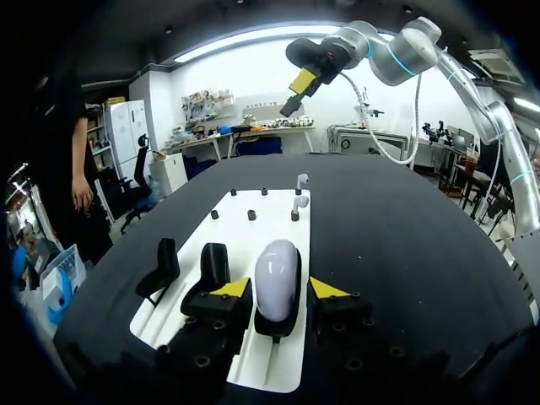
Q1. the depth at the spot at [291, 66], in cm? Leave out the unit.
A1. 222.5

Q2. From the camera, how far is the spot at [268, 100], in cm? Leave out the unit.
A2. 256.6

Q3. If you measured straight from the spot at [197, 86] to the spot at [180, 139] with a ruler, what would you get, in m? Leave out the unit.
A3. 1.130

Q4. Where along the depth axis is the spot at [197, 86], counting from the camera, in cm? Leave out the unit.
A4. 250.6

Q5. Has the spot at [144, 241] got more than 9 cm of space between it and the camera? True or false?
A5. true

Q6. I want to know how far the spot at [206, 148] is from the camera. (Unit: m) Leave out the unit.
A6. 2.949

